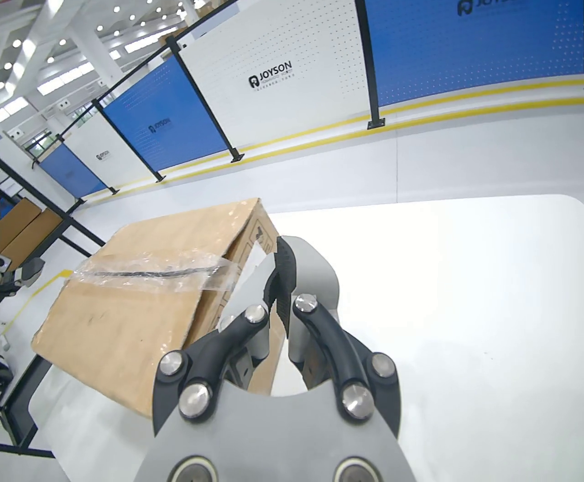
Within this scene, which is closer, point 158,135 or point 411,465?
point 411,465

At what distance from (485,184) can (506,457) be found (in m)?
1.29

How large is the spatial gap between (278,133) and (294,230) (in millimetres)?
1962

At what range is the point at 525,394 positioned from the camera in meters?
0.19

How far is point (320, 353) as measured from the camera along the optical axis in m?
0.08

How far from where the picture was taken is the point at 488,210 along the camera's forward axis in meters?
0.32

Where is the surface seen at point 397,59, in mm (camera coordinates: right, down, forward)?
(786, -1321, 1489)

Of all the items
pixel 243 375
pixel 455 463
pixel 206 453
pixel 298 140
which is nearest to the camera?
pixel 206 453

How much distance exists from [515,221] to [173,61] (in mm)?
2536

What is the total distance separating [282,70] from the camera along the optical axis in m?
1.72

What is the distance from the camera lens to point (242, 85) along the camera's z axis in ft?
6.10

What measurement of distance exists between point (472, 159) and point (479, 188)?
0.833ft

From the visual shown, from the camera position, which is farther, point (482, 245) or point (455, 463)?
point (482, 245)

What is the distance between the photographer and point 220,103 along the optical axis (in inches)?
79.38

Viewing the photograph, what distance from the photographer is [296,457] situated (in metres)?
0.05

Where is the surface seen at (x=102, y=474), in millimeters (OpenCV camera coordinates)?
(-272, 338, 293)

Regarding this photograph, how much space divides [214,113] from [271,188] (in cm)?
106.5

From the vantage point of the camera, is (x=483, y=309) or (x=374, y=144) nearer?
(x=483, y=309)

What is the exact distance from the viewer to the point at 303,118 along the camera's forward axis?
6.458ft

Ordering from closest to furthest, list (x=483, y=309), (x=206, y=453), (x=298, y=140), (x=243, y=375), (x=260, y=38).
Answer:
(x=206, y=453) < (x=243, y=375) < (x=483, y=309) < (x=260, y=38) < (x=298, y=140)

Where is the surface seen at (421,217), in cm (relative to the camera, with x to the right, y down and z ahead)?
(21.8, -4.0, 35.6)

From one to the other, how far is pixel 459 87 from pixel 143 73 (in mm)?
2772

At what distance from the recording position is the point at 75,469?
1.009ft
